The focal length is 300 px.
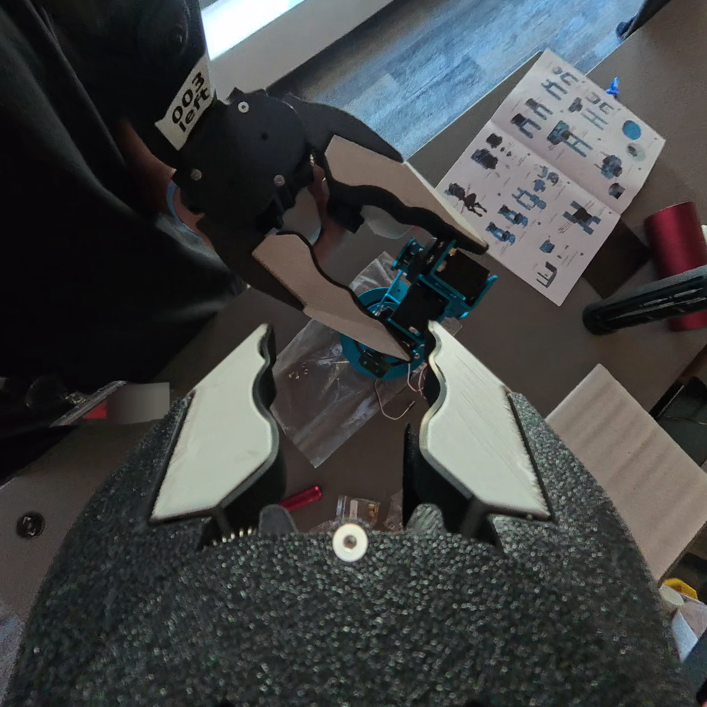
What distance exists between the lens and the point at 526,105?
53.3cm

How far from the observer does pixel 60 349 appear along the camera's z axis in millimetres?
279

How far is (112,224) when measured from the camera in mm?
272

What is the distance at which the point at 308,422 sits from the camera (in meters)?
0.435

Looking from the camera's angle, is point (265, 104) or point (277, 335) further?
point (277, 335)

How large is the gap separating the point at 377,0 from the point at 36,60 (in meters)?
2.401

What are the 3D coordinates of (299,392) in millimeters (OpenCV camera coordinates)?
(-80, 58, 441)

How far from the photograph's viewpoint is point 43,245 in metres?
0.231

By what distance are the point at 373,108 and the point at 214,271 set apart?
1870mm

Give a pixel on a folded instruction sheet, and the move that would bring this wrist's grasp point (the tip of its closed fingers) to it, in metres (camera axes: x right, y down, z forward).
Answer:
[555,172], offset (0.355, -0.302, 0.368)

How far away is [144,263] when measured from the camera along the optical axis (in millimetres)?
320

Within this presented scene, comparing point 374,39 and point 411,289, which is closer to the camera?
point 411,289

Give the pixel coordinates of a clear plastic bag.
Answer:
(325,398)

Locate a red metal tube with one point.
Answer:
(677, 264)

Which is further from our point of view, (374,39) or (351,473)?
(374,39)

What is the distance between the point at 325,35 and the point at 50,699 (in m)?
2.420

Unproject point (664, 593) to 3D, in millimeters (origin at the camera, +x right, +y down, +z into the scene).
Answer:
(1431, 1103, 1366)

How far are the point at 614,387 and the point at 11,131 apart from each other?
0.727 meters

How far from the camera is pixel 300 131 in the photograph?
15.4cm

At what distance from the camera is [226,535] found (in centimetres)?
6.5
